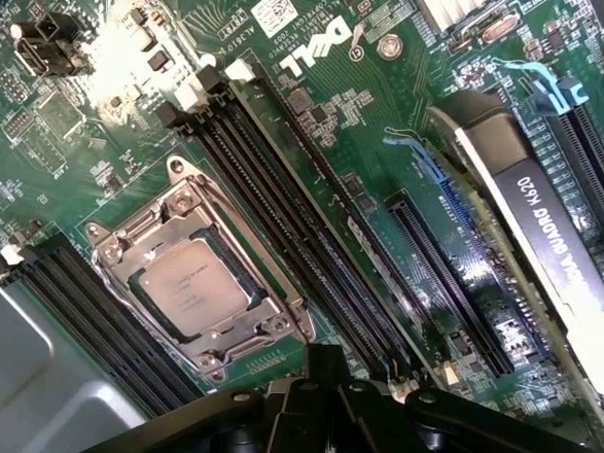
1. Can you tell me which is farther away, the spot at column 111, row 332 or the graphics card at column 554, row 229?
the spot at column 111, row 332
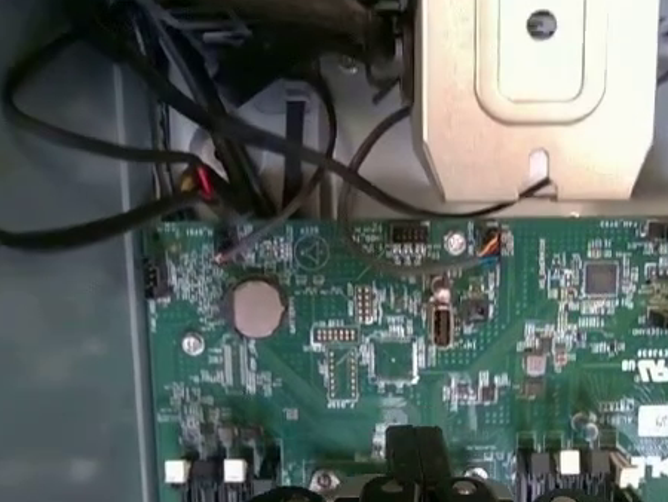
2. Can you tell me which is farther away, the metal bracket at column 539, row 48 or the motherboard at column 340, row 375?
the motherboard
